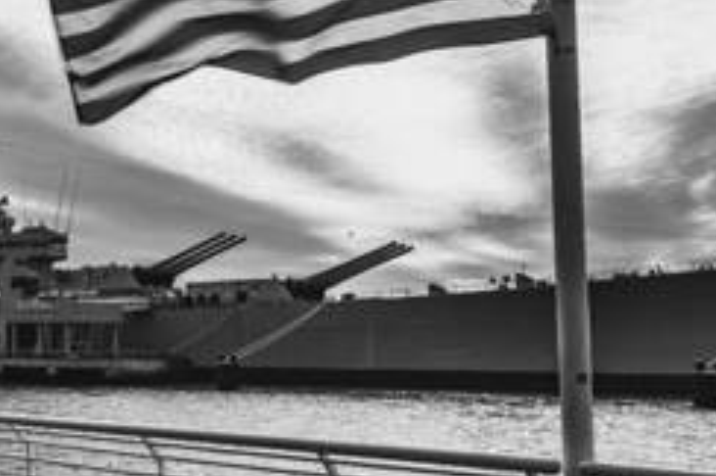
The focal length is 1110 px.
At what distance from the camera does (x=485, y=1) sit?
4583 mm

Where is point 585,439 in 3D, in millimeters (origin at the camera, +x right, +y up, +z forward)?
(916, -818, 4765)

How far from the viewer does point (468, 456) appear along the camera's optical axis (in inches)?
206

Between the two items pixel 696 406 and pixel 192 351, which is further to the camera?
pixel 192 351

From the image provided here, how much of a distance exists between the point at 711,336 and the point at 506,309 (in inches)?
361

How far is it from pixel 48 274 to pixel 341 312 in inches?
1061

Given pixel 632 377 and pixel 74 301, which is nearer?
pixel 632 377

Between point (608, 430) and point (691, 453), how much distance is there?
641 cm

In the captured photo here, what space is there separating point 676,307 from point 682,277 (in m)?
1.44

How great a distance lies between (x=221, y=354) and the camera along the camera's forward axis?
63833 millimetres

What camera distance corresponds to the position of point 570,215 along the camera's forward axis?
4.81 meters

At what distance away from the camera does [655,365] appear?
172 feet

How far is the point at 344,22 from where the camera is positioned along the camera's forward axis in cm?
503

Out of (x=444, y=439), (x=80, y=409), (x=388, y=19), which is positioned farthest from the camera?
(x=80, y=409)

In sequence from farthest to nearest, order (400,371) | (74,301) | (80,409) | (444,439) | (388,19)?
(74,301)
(400,371)
(80,409)
(444,439)
(388,19)

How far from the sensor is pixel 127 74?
5.86 metres

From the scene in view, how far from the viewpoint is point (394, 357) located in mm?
58251

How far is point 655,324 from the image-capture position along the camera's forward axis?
171ft

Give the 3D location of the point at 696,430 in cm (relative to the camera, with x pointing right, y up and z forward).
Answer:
(1067, -607, 3753)

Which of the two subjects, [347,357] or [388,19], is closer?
[388,19]

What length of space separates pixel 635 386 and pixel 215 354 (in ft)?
77.5

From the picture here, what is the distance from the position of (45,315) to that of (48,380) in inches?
229

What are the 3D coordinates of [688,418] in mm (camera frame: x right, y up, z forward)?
(11681, -6405, 42141)
